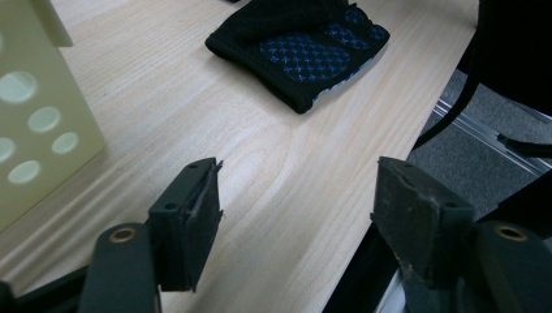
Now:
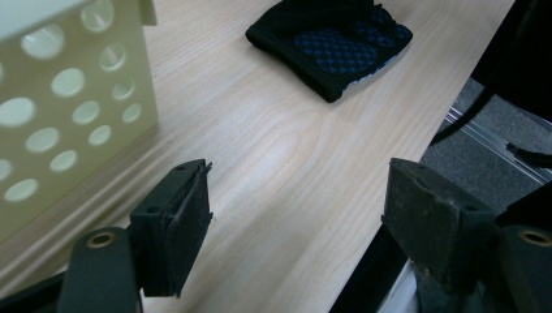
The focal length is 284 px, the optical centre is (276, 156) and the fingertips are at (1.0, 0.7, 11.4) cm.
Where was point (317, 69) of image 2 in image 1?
[284, 79]
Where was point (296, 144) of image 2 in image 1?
[262, 162]
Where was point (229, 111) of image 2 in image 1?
[188, 130]
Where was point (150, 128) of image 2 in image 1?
[96, 155]
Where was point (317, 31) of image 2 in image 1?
[284, 37]
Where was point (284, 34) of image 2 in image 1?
[248, 41]
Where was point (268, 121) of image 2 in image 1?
[232, 139]
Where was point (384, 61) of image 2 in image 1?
[359, 66]
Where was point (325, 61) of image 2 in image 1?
[293, 69]
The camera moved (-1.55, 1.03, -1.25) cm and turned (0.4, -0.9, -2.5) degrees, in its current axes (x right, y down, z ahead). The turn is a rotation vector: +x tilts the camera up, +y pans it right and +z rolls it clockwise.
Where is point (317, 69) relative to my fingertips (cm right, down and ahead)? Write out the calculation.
In image 1: (284, 79)
Lens distortion: small
Corrected for the turn = (284, 79) rotated by (-0.4, 0.9, 2.5) degrees = (292, 82)
Disparity in x = 292 − 317 = -25 px
Pixels from centre = 292 − 276 = 16 px
Depth = (focal length × move right − pixels from centre × move ahead) ÷ disparity = (284 × (-1.55) − 16 × (-1.25)) ÷ (-25) = (-440.2 − (-20)) ÷ (-25) = -420.2 ÷ (-25) = 16.8 cm
Right of the camera = (x − centre x) × depth ÷ focal length = (317 − 276) × 16.8 ÷ 284 = 2.4 cm
Down from the camera = (y − centre y) × depth ÷ focal length = (69 − 156) × 16.8 ÷ 284 = -5.1 cm
From the fingertips = (right, down, depth) − fingertips = (2.4, -5.1, 16.8) − (1.0, 0.7, 11.4) = (1.4, -5.8, 5.4) cm
Would the fingertips close on that exact spot? no
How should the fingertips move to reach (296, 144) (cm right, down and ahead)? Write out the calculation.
In image 1: (262, 162)
Lens distortion: small
Corrected for the turn = (262, 162) rotated by (-0.4, 0.9, 2.5) degrees = (266, 163)
Disparity in x = 266 − 296 = -30 px
Pixels from centre = 266 − 276 = -10 px
Depth = (focal length × move right − pixels from centre × move ahead) ÷ disparity = (284 × (-1.55) − (-10) × (-1.25)) ÷ (-30) = (-440.2 − 12.5) ÷ (-30) = -452.7 ÷ (-30) = 15.1 cm
Right of the camera = (x − centre x) × depth ÷ focal length = (296 − 276) × 15.1 ÷ 284 = 1.1 cm
Down from the camera = (y − centre y) × depth ÷ focal length = (144 − 156) × 15.1 ÷ 284 = -0.6 cm
From the fingertips = (right, down, depth) − fingertips = (1.1, -0.6, 15.1) − (1.0, 0.7, 11.4) = (0.1, -1.3, 3.7) cm
Would the fingertips close on that exact spot? no
